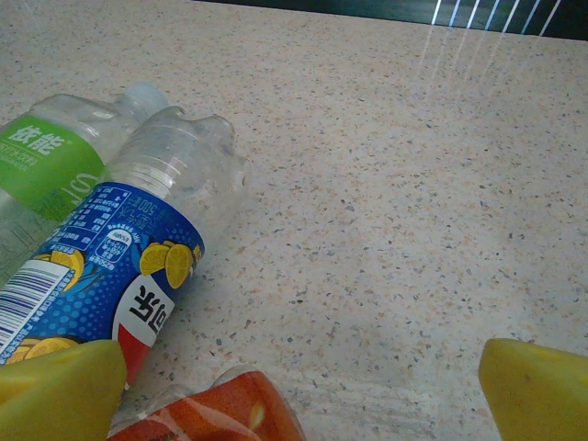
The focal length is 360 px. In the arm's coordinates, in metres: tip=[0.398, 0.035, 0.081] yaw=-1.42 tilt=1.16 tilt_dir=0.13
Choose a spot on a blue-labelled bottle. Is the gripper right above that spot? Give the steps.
Blue-labelled bottle: pixel (111, 276)
Spot straight below the gripper: (293, 418)
Offset right in the image ≈ -0.066 m
Offset up in the image ≈ 0.034 m
Image right, in the arm's axes = (cos(yaw), sin(yaw)) = (cos(-1.42), sin(-1.42)) = (0.150, -0.989)
Image up, in the arm's axes = (-sin(yaw), cos(yaw)) = (0.989, 0.150)
Move = offset right * image right + offset up * image up = -0.066 * (0.150, -0.989) + 0.034 * (0.989, 0.150) = (0.024, 0.070) m
New position = tip + move = (0.398, 0.035) + (0.024, 0.070) = (0.422, 0.105) m
Distance to move = sqrt(0.024^2 + 0.070^2) = 0.074 m
Lined up (within 0.02 m)? 0.074 >= 0.02, so no
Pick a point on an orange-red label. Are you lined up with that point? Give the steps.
Orange-red label: pixel (220, 413)
Spot straight below the gripper: (293, 418)
Offset right in the image ≈ -0.021 m
Offset up in the image ≈ -0.010 m
Image right, in the arm's axes = (cos(yaw), sin(yaw)) = (cos(-1.42), sin(-1.42)) = (0.150, -0.989)
Image up, in the arm's axes = (-sin(yaw), cos(yaw)) = (0.989, 0.150)
Move = offset right * image right + offset up * image up = -0.021 * (0.150, -0.989) + (-0.010) * (0.989, 0.150) = (-0.013, 0.019) m
New position = tip + move = (0.398, 0.035) + (-0.013, 0.019) = (0.385, 0.054) m
Distance to move = sqrt((-0.013)^2 + 0.019^2) = 0.023 m
Lined up (within 0.02 m)? 0.023 >= 0.02, so no
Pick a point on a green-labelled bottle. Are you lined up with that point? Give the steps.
Green-labelled bottle: pixel (45, 164)
Spot straight below the gripper: (293, 418)
Offset right in the image ≈ -0.115 m
Offset up in the image ≈ 0.091 m
Image right, in the arm's axes = (cos(yaw), sin(yaw)) = (cos(-1.42), sin(-1.42)) = (0.150, -0.989)
Image up, in the arm's axes = (-sin(yaw), cos(yaw)) = (0.989, 0.150)
Move = offset right * image right + offset up * image up = -0.115 * (0.150, -0.989) + 0.091 * (0.989, 0.150) = (0.073, 0.127) m
New position = tip + move = (0.398, 0.035) + (0.073, 0.127) = (0.471, 0.162) m
Distance to move = sqrt(0.073^2 + 0.127^2) = 0.146 m
Lined up (within 0.02 m)? 0.146 >= 0.02, so no
